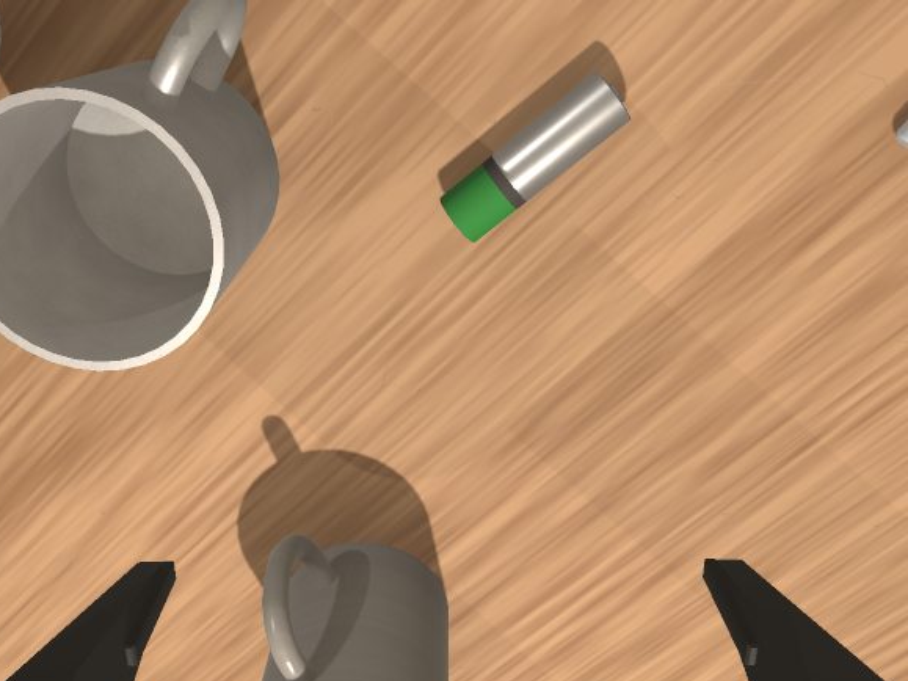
Estimate the distance between the fingertips and the mug at pixel 112,200.
(A) 234 millimetres
(B) 23 millimetres
(C) 107 millimetres
(D) 49 millimetres
(A)
Up or down relative to the camera picture to get the arm pointing at the mug at pixel 352,653?
(A) down
(B) up
(A)
How far must the fingertips go to be at the battery?
(A) 187 millimetres
(B) 317 millimetres
(A)
